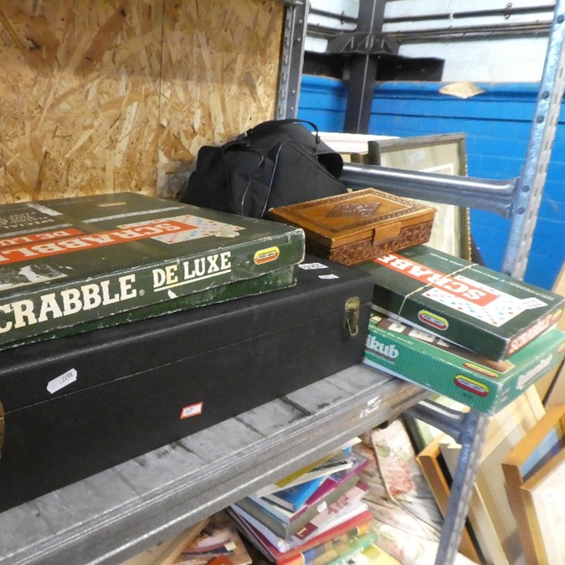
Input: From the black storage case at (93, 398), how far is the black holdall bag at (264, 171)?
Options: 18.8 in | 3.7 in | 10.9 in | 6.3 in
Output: 18.8 in
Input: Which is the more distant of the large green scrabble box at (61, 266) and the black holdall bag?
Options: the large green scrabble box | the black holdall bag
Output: the black holdall bag
